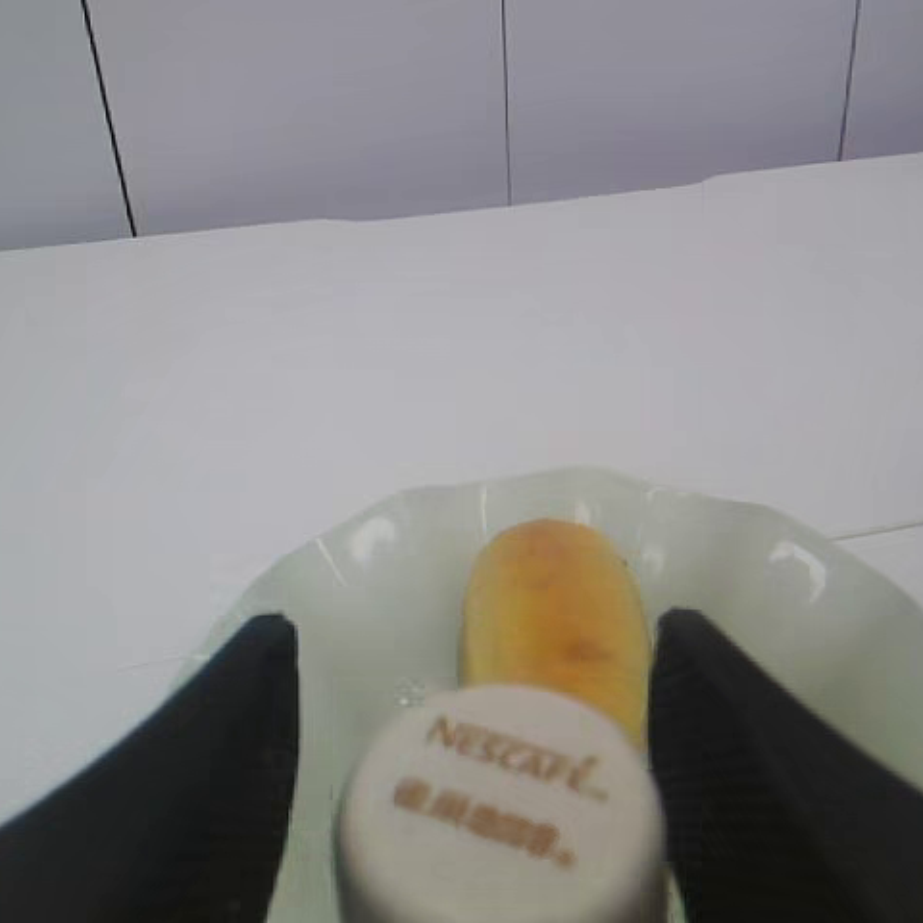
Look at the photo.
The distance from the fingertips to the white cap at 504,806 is 3cm.
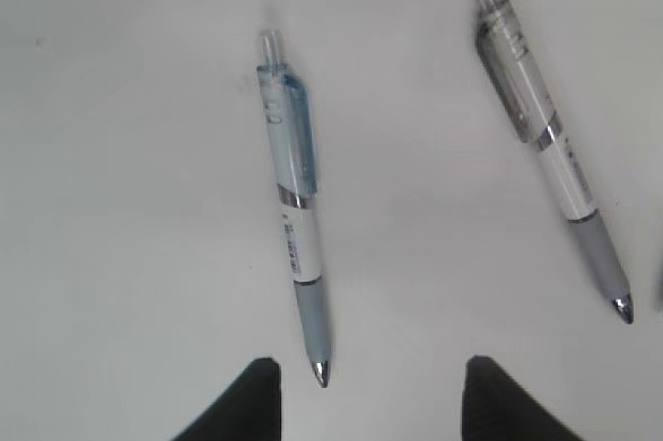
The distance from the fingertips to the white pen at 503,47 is 13cm.
